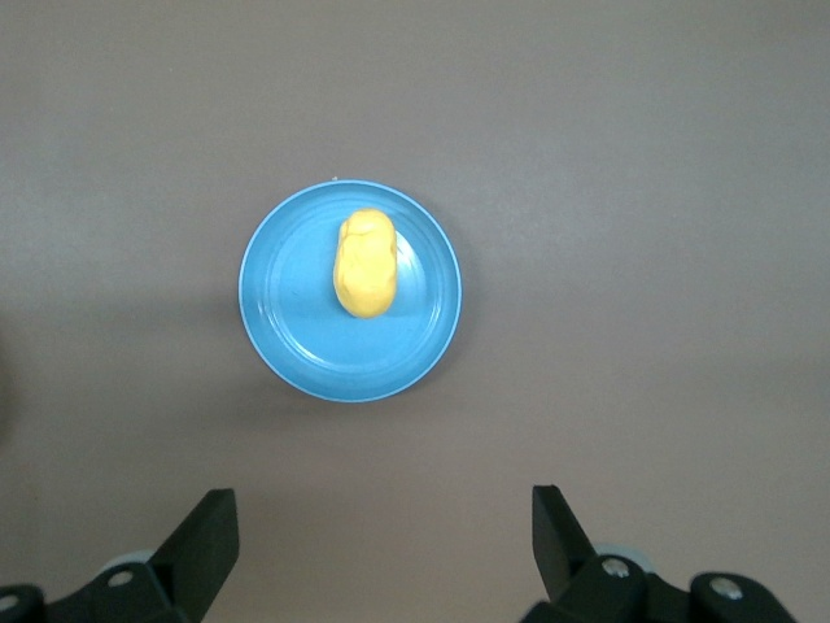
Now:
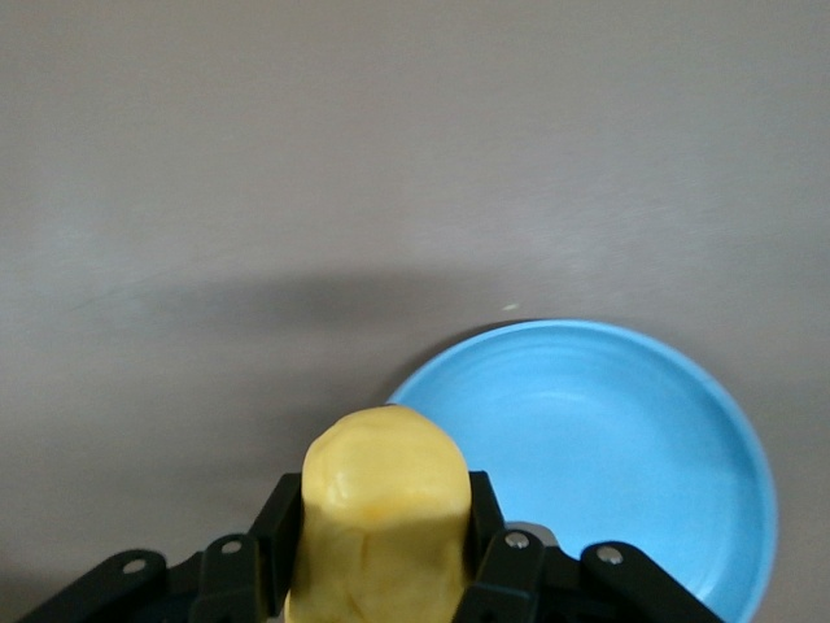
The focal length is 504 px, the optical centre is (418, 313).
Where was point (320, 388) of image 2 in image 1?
[231, 219]
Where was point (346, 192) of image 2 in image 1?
[249, 102]
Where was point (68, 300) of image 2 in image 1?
[70, 159]
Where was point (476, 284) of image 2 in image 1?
[322, 159]
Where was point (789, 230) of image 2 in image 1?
[491, 136]
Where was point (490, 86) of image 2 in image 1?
[333, 45]
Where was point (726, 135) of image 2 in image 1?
[459, 82]
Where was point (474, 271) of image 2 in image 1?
[321, 152]
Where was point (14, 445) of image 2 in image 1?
[31, 253]
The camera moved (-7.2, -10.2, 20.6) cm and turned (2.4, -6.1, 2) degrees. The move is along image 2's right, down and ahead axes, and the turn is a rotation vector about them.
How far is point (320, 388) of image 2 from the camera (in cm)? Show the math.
Same point in image 1: (231, 219)
Lens distortion: small
With the camera's turn undone = (231, 219) rotated by (-2.4, 6.1, -2) degrees = (288, 249)
Shift in y = 249 - 388 = -139 px
Pixels from centre = 249 - 313 = -64 px
Depth = (focal length * move down - pixels from centre * move ahead) / shift = (504 * (-10.2) - (-64) * 20.6) / (-139) = (-5140.8 - (-1318.4)) / (-139) = -3822.4 / (-139) = 27.5 cm
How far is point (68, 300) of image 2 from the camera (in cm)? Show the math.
Same point in image 1: (70, 159)
Lens distortion: small
With the camera's turn undone = (70, 159) rotated by (-2.4, 6.1, -2) degrees = (143, 201)
Shift in y = 201 - 300 = -99 px
Pixels from centre = 201 - 313 = -112 px
Depth = (focal length * move down - pixels from centre * move ahead) / shift = (504 * (-10.2) - (-112) * 20.6) / (-99) = (-5140.8 - (-2307.2)) / (-99) = -2833.6 / (-99) = 28.6 cm
